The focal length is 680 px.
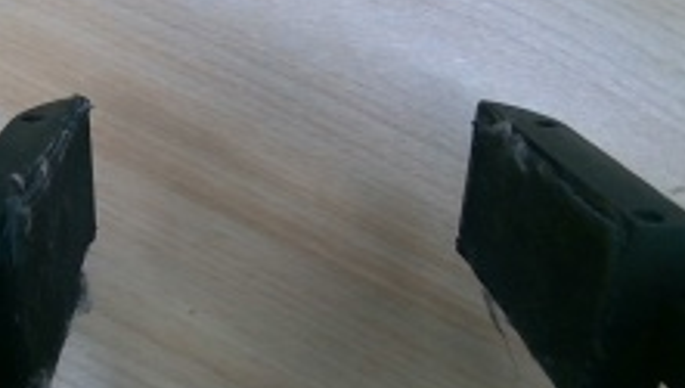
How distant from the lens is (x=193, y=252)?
0.119m

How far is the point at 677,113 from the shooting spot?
13.3 centimetres

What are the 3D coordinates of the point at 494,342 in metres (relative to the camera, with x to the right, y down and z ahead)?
(0.025, 0.025, 0.125)

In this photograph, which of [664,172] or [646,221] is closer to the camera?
[646,221]

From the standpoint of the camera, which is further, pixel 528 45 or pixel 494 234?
pixel 528 45

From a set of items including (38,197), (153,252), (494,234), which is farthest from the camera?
(153,252)

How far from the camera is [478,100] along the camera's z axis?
12.8cm

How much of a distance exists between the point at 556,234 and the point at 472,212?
0.080ft

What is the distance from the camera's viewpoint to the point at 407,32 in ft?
0.420

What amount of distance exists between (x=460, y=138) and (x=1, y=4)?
90 mm

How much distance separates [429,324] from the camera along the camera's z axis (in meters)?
0.124

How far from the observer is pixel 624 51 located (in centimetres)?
13.3

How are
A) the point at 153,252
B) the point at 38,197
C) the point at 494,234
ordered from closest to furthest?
1. the point at 38,197
2. the point at 494,234
3. the point at 153,252

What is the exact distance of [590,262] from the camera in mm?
78

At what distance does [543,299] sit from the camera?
0.086 m

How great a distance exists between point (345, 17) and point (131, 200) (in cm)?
5.2

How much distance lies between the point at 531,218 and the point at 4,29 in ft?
0.320

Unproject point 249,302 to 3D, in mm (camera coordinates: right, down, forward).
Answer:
(-17, 19, 120)

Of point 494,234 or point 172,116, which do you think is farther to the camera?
point 172,116

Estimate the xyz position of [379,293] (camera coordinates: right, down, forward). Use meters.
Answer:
(0.006, 0.017, 0.123)

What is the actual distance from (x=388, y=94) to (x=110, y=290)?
0.202ft

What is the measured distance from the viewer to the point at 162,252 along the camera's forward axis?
11.9 centimetres

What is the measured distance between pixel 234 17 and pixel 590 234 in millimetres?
75
